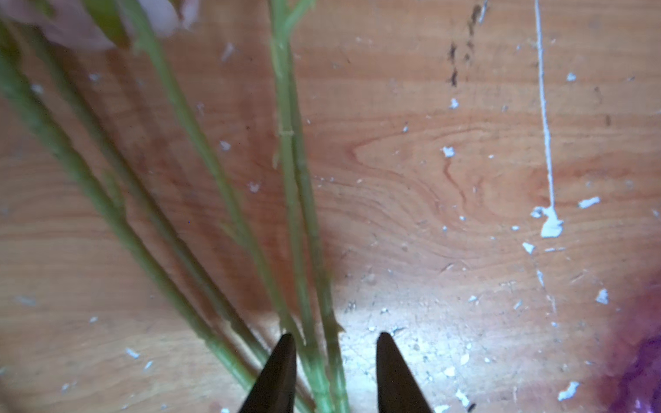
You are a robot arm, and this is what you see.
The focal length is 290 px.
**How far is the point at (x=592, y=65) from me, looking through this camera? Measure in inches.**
4.8 in

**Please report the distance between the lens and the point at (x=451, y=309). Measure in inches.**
5.1 in

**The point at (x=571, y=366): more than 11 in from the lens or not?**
no

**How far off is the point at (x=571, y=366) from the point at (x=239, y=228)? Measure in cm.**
16.3 cm

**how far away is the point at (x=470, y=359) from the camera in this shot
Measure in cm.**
13.4 cm

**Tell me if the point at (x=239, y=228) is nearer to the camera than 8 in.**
yes

